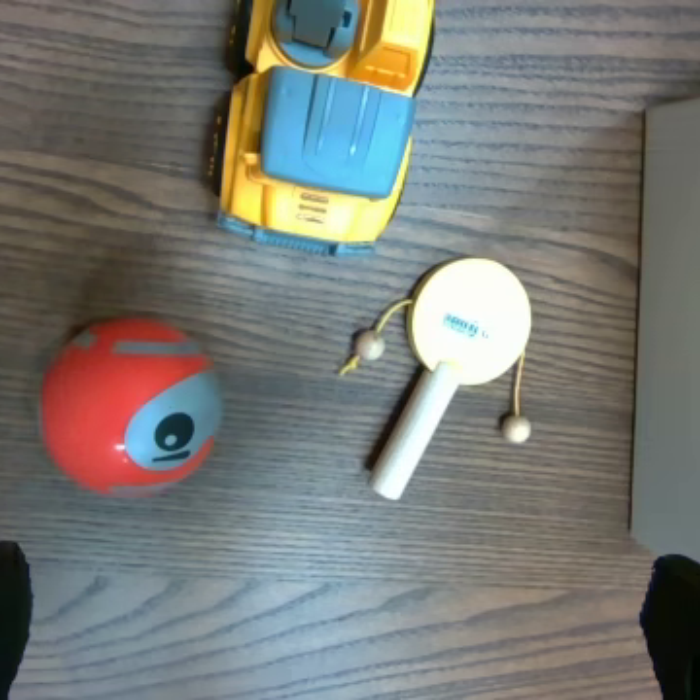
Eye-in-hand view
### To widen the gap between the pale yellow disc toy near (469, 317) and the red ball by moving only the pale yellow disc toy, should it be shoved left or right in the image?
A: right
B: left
A

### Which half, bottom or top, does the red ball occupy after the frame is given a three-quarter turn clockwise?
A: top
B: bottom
B

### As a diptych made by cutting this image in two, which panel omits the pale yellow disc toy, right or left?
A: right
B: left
B

